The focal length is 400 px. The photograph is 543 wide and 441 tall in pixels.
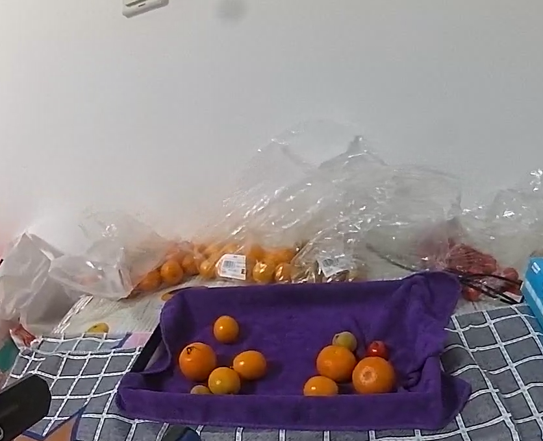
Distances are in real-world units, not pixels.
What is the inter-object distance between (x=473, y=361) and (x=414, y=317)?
87 mm

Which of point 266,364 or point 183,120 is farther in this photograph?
point 183,120

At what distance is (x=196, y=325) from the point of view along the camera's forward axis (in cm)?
52.6

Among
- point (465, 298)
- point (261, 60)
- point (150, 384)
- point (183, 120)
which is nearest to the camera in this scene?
point (150, 384)

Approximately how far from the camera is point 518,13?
49.8cm

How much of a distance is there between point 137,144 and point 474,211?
0.592 m

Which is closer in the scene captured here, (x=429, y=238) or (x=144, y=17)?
(x=429, y=238)

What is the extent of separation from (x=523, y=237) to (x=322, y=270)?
312 mm

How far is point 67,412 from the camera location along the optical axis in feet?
1.340

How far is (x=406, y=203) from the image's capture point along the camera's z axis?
0.486 meters

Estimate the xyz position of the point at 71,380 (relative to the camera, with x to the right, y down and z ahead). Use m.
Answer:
(-0.286, 0.192, 0.469)

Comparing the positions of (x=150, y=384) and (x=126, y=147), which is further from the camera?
(x=126, y=147)

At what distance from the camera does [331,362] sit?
38.0 centimetres

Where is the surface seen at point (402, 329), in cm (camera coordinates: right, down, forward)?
(15.1, 12.6, 43.4)

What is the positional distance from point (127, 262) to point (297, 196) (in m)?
0.280

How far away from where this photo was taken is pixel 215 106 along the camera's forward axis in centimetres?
65.6

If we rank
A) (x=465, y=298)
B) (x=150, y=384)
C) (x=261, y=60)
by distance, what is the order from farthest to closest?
(x=261, y=60)
(x=465, y=298)
(x=150, y=384)

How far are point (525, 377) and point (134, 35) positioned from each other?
781 millimetres

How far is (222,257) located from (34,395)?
51.3 centimetres

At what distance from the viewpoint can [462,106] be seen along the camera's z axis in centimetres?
57.3

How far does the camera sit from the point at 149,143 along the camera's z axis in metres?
0.700

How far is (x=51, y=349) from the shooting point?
1.766 feet

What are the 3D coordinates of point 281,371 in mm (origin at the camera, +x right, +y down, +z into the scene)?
(8, 162, 413)
